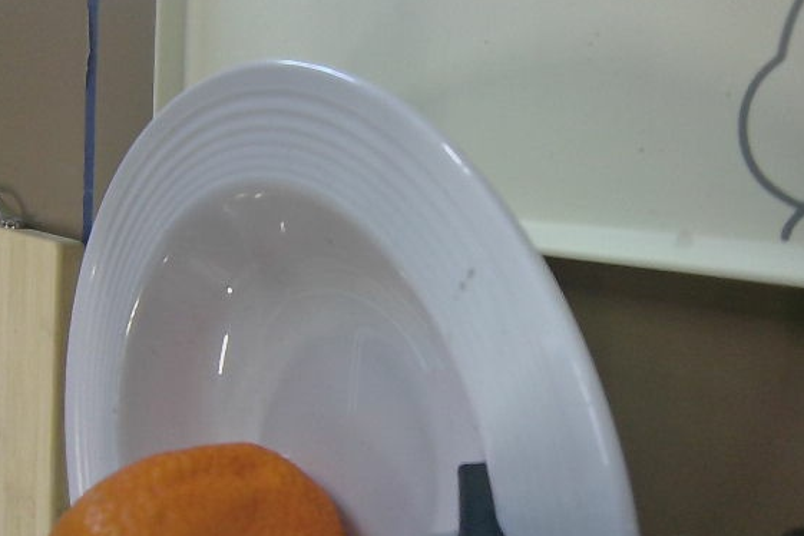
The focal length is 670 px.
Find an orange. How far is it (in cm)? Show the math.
Pixel: (212, 528)
Endpoints: (55, 526), (340, 526)
Size in the image = 340 - 55 = 285 px
True size ~ 6.9 cm
Depth = focal length * true size / size in the image = 670 * 6.9 / 285 = 16.2 cm
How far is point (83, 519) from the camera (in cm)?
15.6
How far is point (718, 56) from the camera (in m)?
0.19
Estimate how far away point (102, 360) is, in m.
0.22
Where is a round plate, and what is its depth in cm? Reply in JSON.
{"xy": [308, 284], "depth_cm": 18.1}
